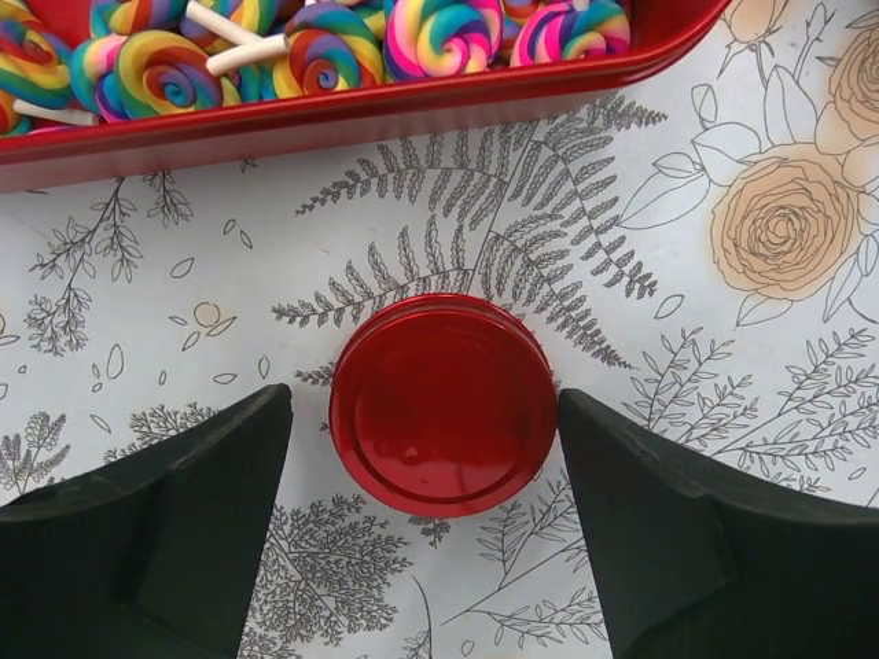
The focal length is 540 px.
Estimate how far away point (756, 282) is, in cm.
14.8
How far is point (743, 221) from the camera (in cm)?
14.3
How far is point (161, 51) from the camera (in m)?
0.105
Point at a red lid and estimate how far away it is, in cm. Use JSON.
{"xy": [444, 397], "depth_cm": 13.8}
